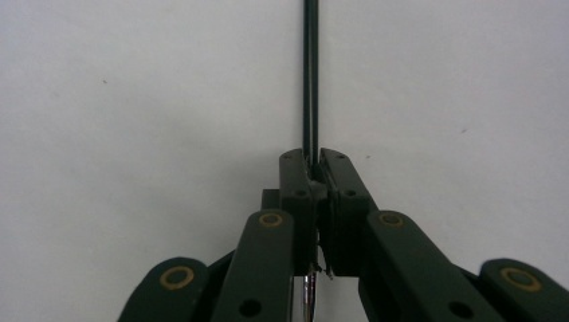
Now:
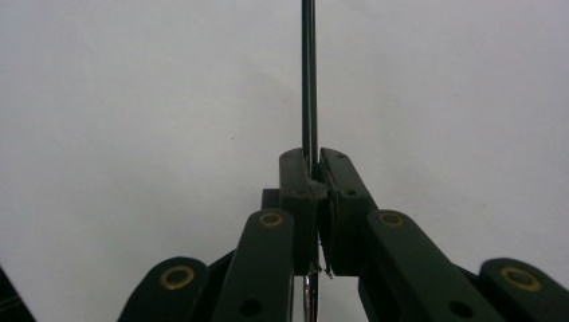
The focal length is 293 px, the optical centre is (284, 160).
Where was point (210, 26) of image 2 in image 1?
out of view
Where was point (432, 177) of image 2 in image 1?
[398, 98]
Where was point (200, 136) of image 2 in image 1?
[62, 83]
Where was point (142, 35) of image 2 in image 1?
out of view
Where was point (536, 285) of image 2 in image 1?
on the gripper
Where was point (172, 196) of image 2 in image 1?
[44, 175]
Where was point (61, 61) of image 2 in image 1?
out of view
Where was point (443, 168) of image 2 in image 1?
[413, 81]
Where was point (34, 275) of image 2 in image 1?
out of view
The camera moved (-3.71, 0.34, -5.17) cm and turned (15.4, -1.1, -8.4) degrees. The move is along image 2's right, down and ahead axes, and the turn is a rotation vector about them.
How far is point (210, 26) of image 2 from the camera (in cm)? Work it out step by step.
In image 1: out of view, so can't triangulate
Depth ≈ 20.8 cm
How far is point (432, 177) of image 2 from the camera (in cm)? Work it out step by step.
In image 1: (398, 98)
Lens distortion: small
Without the rotation = (398, 98) rotated by (-15.4, 1.1, 8.4) degrees = (405, 195)
Parallax in x = 405 - 432 = -27 px
Pixels from centre = 405 - 284 = 121 px
Depth = (focal length * move right - pixels from centre * move ahead) / parallax = (293 * (-3.71) - 121 * (-5.17)) / (-27) = (-1087.03 - (-625.57)) / (-27) = -461.46 / (-27) = 17.1 cm
